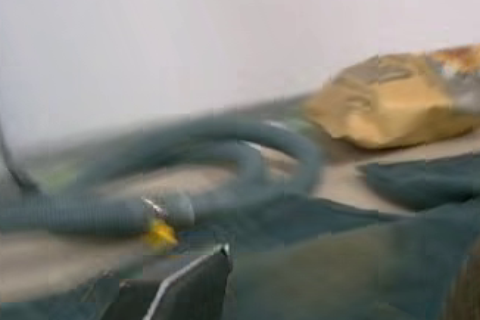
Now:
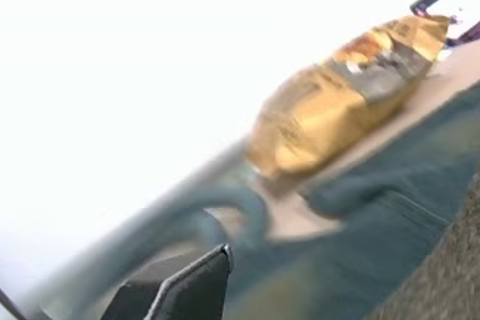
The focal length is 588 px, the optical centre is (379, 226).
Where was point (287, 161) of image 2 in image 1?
[356, 131]
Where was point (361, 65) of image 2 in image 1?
[458, 73]
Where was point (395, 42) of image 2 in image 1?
out of view
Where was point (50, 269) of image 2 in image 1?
[60, 134]
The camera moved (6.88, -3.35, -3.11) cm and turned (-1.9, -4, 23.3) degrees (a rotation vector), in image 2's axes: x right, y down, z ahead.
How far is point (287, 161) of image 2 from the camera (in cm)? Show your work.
Same point in image 1: (356, 131)
Lens distortion: small
Without the rotation = (356, 131) rotated by (1.9, 4, -23.3) degrees = (356, 120)
Parallax in x = 356 - 287 = 69 px
Pixels from centre = 356 - 379 = -23 px
Depth = (focal length * move right - pixels from centre * move ahead) / parallax = (588 * 6.88 - (-23) * (-3.11)) / 69 = (4045.44 - 71.53) / 69 = 3973.91 / 69 = 57.6 cm
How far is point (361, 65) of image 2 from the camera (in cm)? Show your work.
Same point in image 1: (458, 73)
Lens distortion: small
Without the rotation = (458, 73) rotated by (1.9, 4, -23.3) degrees = (428, 24)
Parallax in x = 428 - 361 = 67 px
Pixels from centre = 428 - 379 = 49 px
Depth = (focal length * move right - pixels from centre * move ahead) / parallax = (588 * 6.88 - 49 * (-3.11)) / 67 = (4045.44 - (-152.39)) / 67 = 4197.83 / 67 = 62.7 cm
